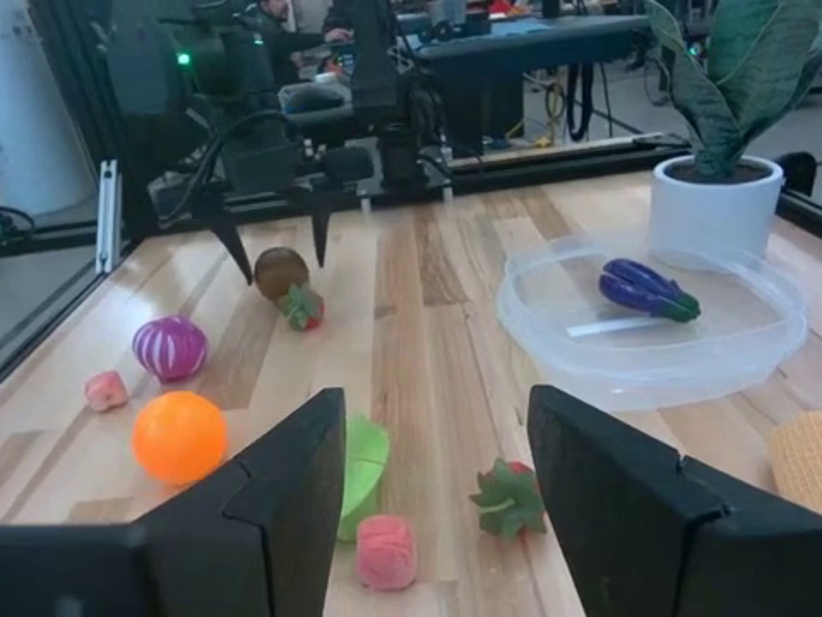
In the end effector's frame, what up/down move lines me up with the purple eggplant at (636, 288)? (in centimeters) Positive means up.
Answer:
-6.9
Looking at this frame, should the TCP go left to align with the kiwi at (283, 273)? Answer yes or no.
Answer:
Yes.
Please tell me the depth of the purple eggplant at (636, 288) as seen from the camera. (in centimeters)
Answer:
40.0
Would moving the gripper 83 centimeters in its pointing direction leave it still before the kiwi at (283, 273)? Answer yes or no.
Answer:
No.
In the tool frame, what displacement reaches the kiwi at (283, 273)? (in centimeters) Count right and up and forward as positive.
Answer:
(-10.2, -8.5, 37.8)
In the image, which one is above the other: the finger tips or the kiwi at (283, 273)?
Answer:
The kiwi at (283, 273).
